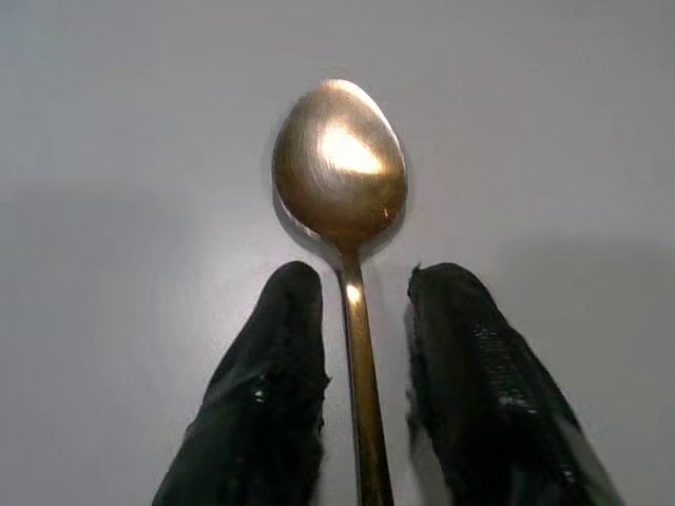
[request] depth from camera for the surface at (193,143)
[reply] Around 5 inches.
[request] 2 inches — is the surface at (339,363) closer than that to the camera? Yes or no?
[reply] No.
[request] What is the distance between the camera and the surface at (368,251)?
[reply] Around 5 inches.
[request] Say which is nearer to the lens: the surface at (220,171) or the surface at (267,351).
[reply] The surface at (267,351).
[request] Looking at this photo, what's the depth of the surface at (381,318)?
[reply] Around 4 inches.
